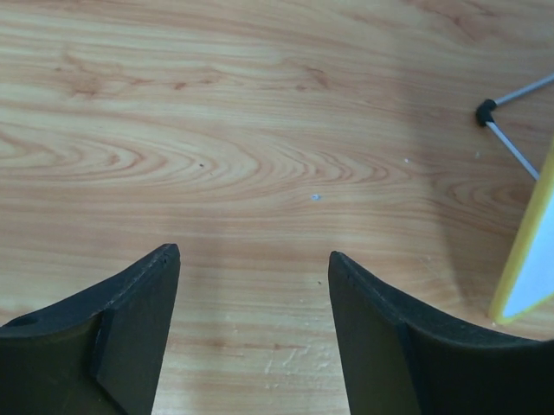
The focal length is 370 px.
- Tell which is farther away: the surface at (x=141, y=384) or the surface at (x=317, y=151).
= surface at (x=317, y=151)
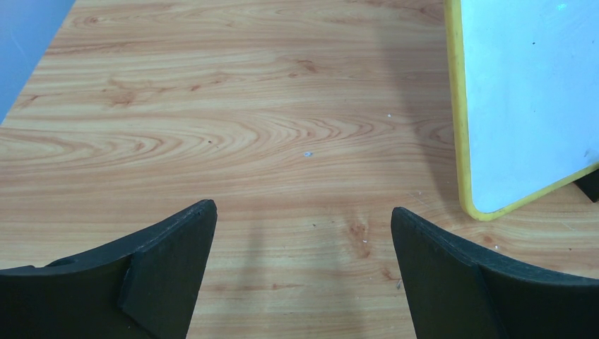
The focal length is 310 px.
- Tell which is farther away: the surface at (x=184, y=16) or the surface at (x=42, y=230).
= surface at (x=184, y=16)
